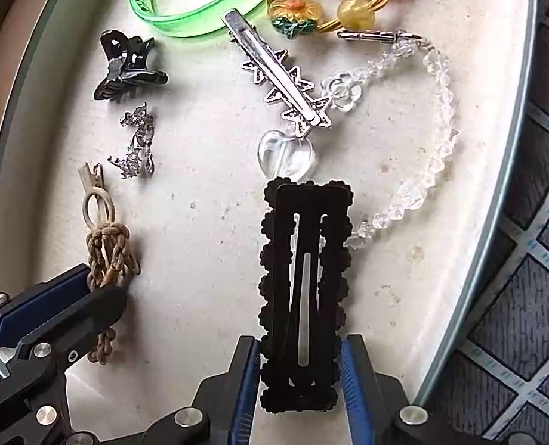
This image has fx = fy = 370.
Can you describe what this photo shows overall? A pale tray holds a collection of hair accessories and jewellery, including a black scalloped hair clip, a small black claw clip, a silver star clip, clear beads and a knotted tan cord. Part of a green ring and some amber-coloured pieces show at the top. Dark gripper fingers reach in from the bottom, on either side of the scalloped clip.
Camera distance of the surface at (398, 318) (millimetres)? 118 mm
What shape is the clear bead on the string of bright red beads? A heart, but the beads are clear, not red.
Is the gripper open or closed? Partly closed, around the black clip.
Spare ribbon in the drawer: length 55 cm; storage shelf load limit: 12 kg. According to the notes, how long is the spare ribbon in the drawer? The spare ribbon is 55 cm long.
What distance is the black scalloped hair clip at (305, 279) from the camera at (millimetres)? 122 mm
